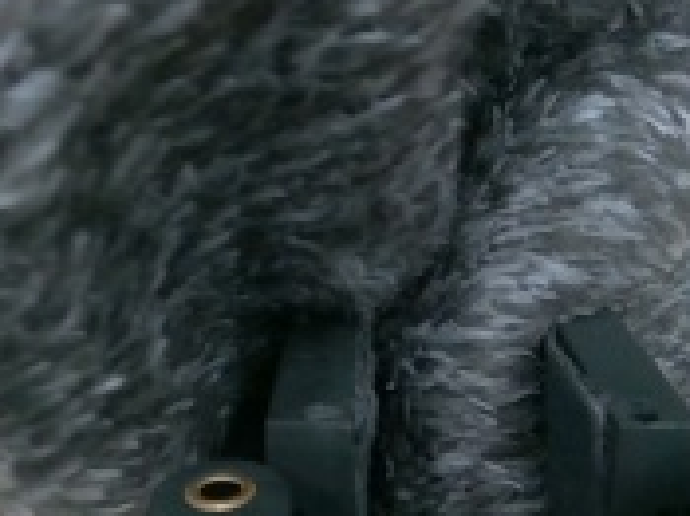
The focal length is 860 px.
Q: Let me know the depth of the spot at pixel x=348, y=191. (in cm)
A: 8.6cm
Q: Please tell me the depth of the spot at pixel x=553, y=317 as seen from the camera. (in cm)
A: 9.0cm
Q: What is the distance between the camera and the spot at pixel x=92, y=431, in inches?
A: 3.2in
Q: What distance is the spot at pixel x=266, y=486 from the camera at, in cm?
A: 7.0cm
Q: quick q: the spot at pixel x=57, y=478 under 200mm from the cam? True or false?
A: True
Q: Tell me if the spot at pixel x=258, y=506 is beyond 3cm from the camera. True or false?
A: True
